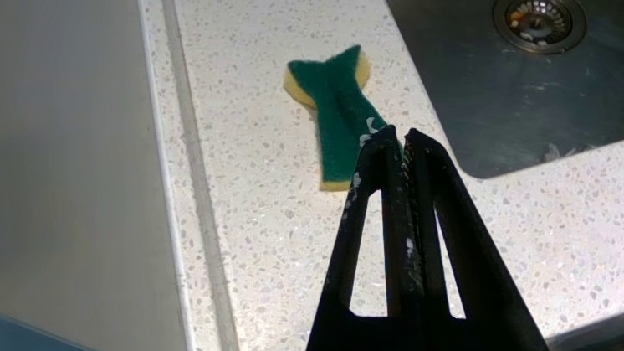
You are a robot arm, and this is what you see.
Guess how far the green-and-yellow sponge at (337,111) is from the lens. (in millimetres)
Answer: 341
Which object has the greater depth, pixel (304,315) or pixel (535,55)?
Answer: pixel (535,55)
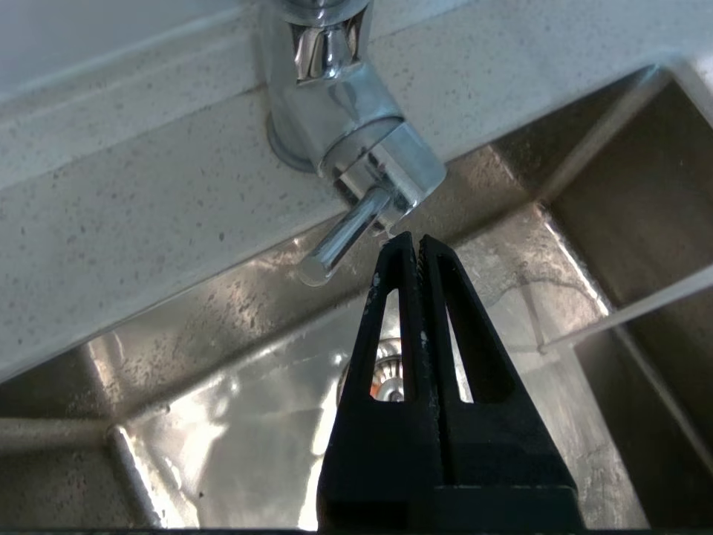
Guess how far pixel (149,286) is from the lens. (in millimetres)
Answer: 266
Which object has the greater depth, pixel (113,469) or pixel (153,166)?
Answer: pixel (113,469)
